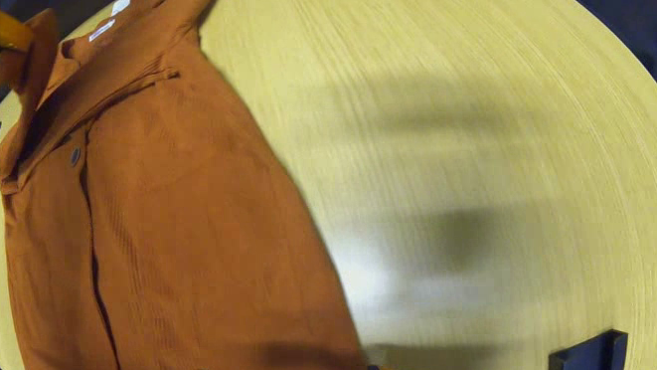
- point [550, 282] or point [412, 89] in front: point [550, 282]
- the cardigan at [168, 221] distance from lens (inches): 8.5
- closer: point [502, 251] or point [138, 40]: point [502, 251]
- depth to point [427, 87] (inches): 8.2
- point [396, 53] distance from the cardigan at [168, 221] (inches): 8.8
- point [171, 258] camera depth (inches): 8.1
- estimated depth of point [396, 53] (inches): 8.7
